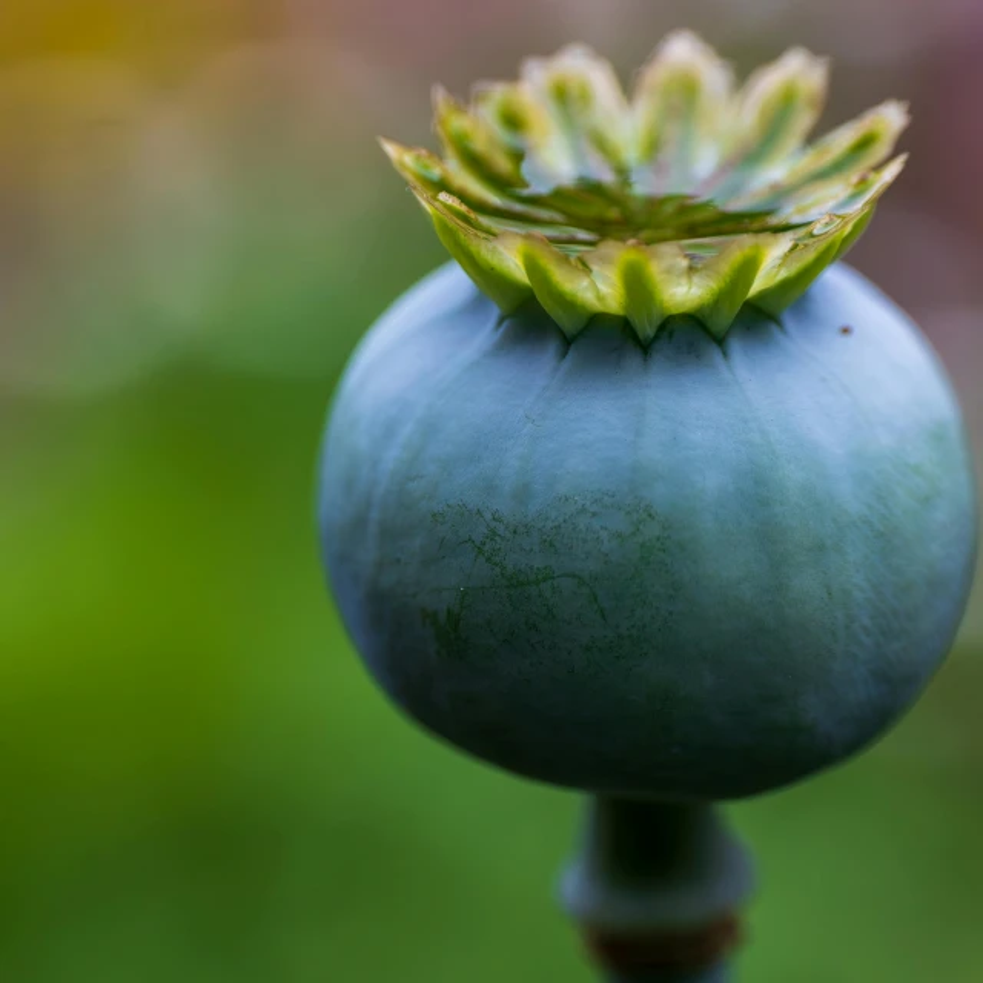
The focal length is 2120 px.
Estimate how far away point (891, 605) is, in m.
0.126
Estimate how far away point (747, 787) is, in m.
0.129
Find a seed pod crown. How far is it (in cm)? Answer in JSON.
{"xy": [650, 185], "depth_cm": 13.3}
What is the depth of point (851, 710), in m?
0.127
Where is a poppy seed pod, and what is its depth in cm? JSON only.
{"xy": [652, 441], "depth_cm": 12.2}
